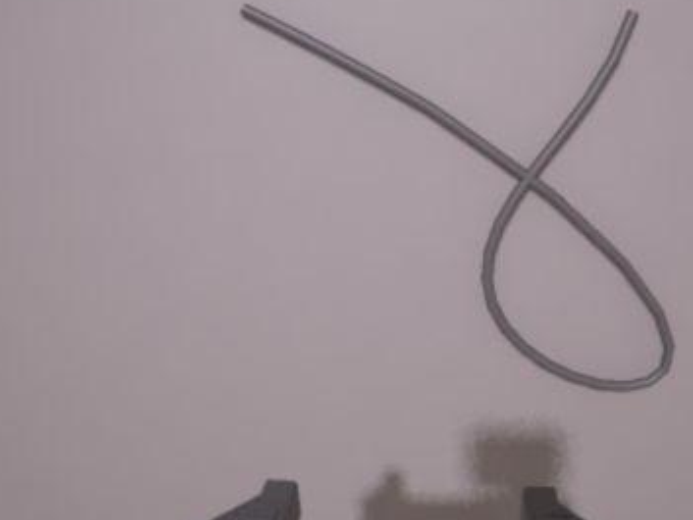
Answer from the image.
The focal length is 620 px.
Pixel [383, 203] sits 343mm from the camera.
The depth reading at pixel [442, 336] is 359mm.
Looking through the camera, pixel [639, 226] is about 326mm away.
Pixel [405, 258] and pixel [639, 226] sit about 136mm from each other.
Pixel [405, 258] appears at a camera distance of 349mm.
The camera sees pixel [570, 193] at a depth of 327mm.
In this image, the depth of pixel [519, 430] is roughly 369mm.
